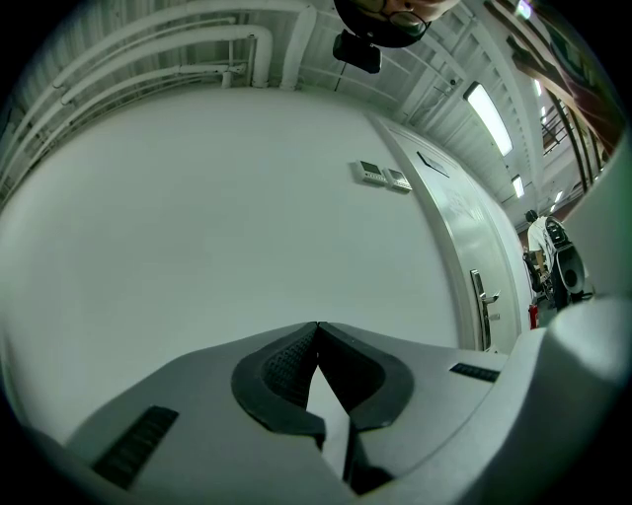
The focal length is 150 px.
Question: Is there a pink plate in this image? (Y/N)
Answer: N

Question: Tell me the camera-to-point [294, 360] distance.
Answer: Depth: 7.4 centimeters.

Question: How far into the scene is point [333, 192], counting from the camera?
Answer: About 34.3 centimeters.

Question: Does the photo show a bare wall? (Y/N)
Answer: Y

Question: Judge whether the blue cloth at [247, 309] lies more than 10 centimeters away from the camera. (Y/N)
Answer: I don't see a blue cloth.

